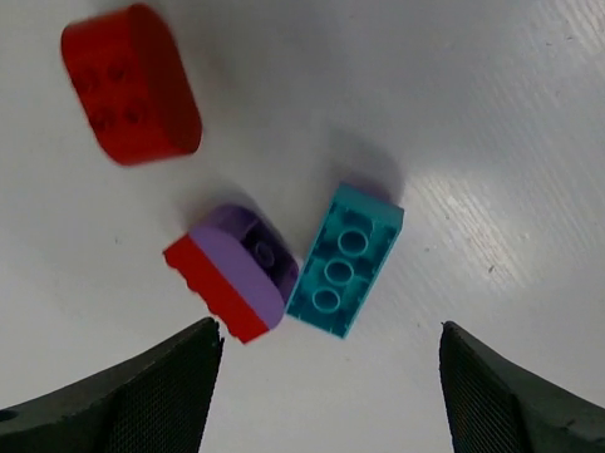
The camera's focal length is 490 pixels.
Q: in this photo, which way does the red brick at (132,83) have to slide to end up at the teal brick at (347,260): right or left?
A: right
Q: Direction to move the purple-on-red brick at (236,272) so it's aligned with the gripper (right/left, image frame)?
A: right
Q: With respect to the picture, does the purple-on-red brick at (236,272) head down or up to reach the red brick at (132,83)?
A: up
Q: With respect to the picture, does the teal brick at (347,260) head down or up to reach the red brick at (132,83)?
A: up
